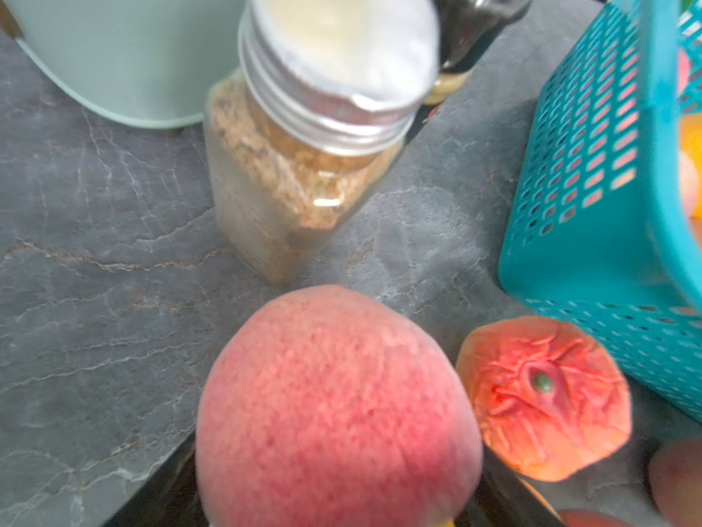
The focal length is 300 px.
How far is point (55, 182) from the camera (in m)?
0.138
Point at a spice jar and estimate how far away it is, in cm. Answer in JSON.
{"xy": [309, 117], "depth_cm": 5.8}
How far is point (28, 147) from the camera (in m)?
0.138
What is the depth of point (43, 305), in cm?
12.7
